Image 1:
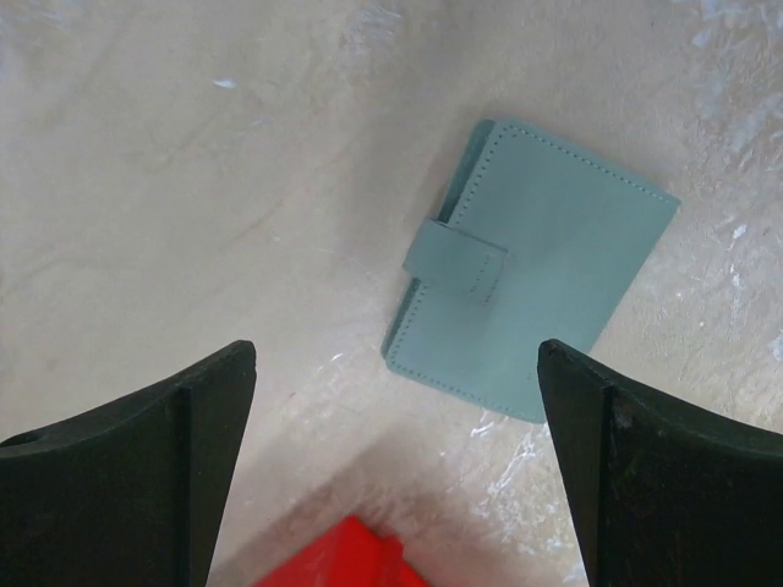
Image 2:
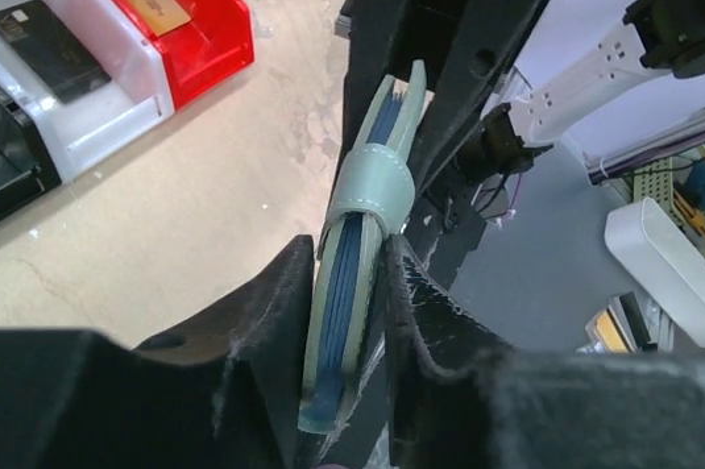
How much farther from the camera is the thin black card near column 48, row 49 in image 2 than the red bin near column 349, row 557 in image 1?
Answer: 0.253 meters
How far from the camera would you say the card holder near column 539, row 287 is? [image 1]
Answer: 0.182 meters
